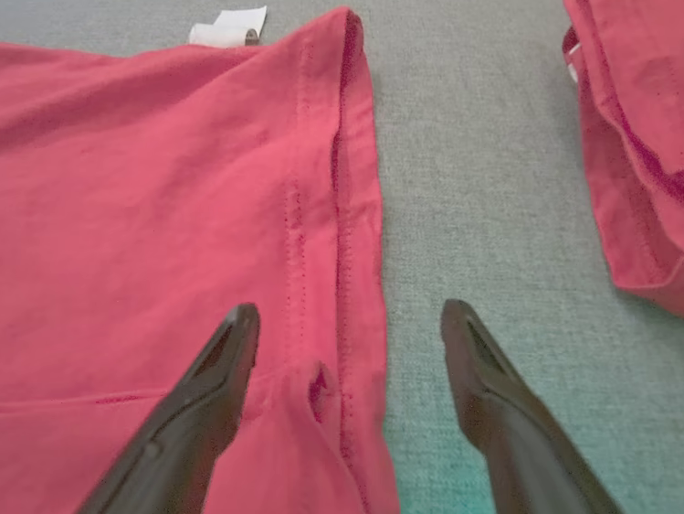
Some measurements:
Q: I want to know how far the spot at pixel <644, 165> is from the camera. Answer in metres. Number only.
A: 0.134
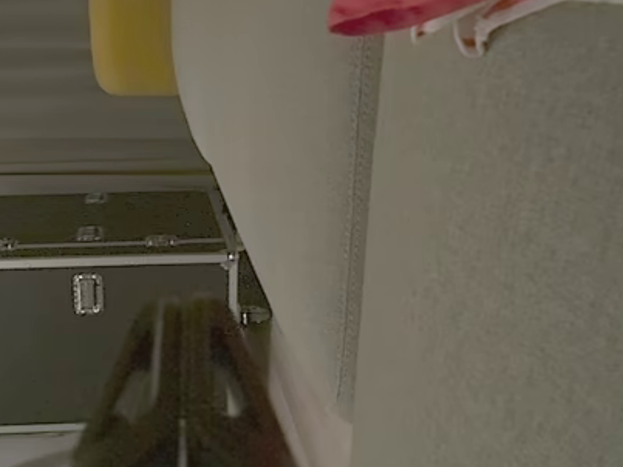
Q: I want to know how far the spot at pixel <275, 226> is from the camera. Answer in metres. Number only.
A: 0.757
